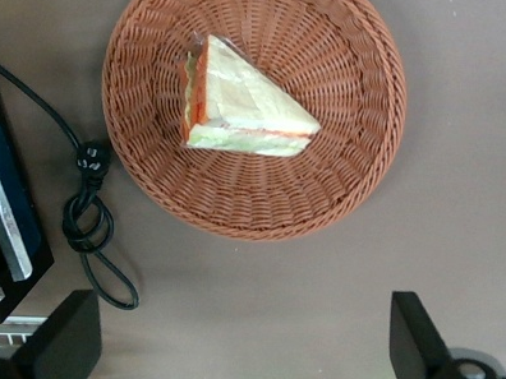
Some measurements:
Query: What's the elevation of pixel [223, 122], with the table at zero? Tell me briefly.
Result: Its height is 0.122 metres.
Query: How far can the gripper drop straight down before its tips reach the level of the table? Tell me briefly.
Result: The drop is 0.376 metres.
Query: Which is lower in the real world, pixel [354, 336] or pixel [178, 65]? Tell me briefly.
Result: Pixel [354, 336] is lower.
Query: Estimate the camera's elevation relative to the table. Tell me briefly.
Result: The camera is at 0.509 metres.
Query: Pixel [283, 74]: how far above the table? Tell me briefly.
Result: Its height is 0.015 metres.
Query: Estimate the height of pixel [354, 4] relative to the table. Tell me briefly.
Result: Its height is 0.054 metres.
